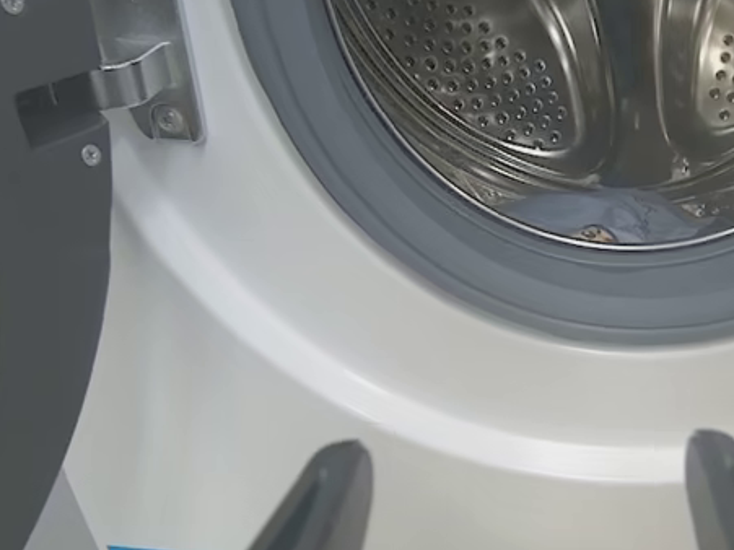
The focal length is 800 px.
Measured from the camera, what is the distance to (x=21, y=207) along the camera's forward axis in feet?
0.93

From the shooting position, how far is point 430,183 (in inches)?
14.15

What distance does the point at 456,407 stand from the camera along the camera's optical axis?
0.40 meters

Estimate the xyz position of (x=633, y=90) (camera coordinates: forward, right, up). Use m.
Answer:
(0.577, 0.196, 0.137)

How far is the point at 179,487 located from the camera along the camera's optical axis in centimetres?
44.8

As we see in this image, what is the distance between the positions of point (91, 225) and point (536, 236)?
0.19 meters

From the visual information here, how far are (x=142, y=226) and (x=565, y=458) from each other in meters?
0.23

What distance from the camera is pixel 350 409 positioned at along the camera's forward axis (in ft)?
1.30

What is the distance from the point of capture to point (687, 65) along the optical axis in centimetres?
55.8

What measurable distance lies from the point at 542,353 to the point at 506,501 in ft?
0.29

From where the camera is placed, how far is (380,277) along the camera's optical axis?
1.227ft

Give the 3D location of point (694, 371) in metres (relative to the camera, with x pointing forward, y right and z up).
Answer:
(0.369, 0.158, -0.048)

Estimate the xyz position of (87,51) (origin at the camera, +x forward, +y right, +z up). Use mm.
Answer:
(296, -90, 73)

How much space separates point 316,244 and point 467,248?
6.6cm

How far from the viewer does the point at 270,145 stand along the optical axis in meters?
0.35

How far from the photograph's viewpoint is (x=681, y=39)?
0.55 metres
